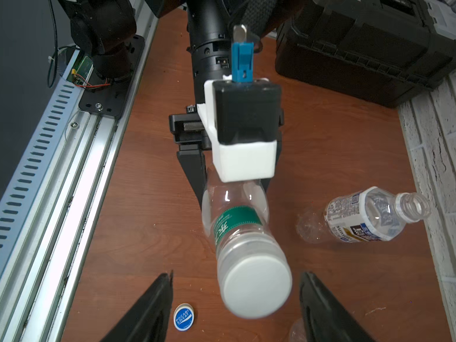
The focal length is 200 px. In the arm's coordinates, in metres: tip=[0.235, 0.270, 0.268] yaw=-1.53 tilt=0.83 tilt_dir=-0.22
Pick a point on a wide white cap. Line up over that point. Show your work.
Wide white cap: pixel (256, 287)
Spot straight below the gripper: (237, 284)
Offset right in the picture ≈ 0.010 m
Offset up in the picture ≈ -0.001 m
Picture right, in the arm's axes = (cos(yaw), sin(yaw)) = (cos(-1.53), sin(-1.53)) = (0.041, -0.999)
Picture up, in the arm's axes = (-sin(yaw), cos(yaw)) = (0.999, 0.041)
Move = offset right × picture right + offset up × picture up = 0.010 × (0.041, -0.999) + (-0.001) × (0.999, 0.041) = (-0.001, -0.010) m
Target = tip + move = (0.235, 0.270) + (-0.001, -0.010) = (0.234, 0.260) m
Distance to move = √((-0.001)² + (-0.010)²) = 0.010 m
Lined up before moving (within 0.02 m)? 0.010 < 0.02, so yes
